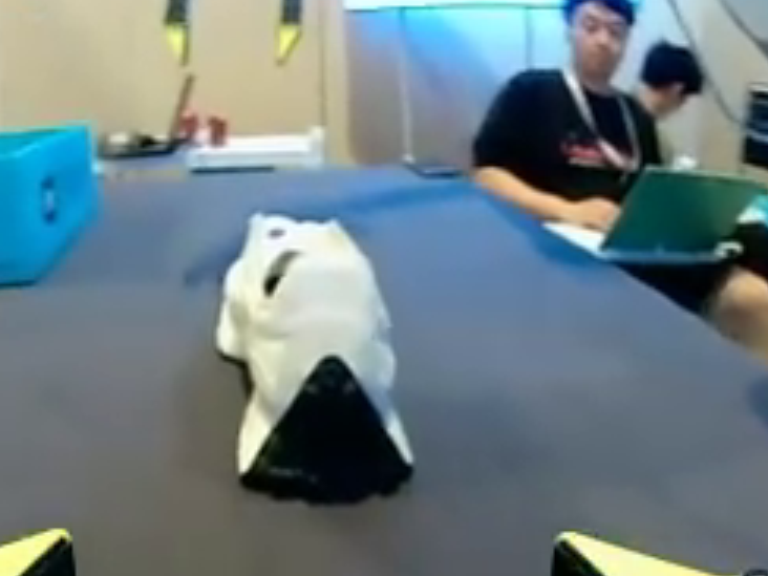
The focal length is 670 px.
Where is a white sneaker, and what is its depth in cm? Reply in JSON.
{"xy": [306, 325], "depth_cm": 31.6}
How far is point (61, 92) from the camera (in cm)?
266.3
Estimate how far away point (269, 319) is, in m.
0.332
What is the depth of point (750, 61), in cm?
224.1
